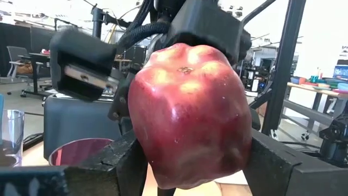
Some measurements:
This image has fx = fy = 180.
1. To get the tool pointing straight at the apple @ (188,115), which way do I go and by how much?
0.01 metres to the left, 0.03 metres up
